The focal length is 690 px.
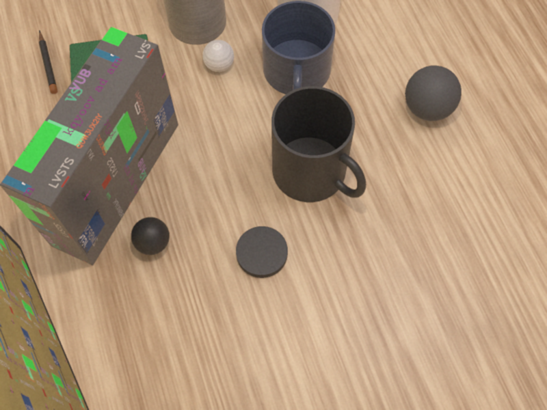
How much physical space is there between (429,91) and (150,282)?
388 millimetres

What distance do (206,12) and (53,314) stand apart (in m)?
0.41

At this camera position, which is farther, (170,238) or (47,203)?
(170,238)

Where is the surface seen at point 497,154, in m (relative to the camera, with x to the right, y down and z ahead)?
(0.271, -0.061, 0.830)

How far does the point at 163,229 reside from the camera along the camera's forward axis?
2.474ft

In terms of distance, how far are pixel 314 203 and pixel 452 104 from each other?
0.20 metres

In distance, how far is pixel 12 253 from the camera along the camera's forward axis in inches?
22.40

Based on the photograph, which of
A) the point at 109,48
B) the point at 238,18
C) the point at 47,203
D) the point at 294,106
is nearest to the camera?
the point at 47,203

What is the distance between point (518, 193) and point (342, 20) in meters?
0.32

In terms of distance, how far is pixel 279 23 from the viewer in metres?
0.86

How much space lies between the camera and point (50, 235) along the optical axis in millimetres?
732

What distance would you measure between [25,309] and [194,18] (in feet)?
1.55

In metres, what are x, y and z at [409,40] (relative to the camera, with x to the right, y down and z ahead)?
(0.180, -0.216, 0.902)

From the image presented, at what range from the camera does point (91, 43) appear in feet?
2.86

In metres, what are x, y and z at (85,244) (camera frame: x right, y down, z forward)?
(-0.201, 0.042, 0.731)

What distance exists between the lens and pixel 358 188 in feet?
2.43

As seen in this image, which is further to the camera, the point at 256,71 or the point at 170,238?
the point at 256,71

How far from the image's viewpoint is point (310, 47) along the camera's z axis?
2.930 feet

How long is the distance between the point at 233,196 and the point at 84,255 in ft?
0.60

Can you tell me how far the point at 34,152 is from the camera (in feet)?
2.14

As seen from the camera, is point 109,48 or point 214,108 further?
point 214,108

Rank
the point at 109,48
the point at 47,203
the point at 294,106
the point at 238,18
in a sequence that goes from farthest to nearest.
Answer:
1. the point at 238,18
2. the point at 294,106
3. the point at 109,48
4. the point at 47,203

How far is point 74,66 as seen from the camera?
85.8 centimetres
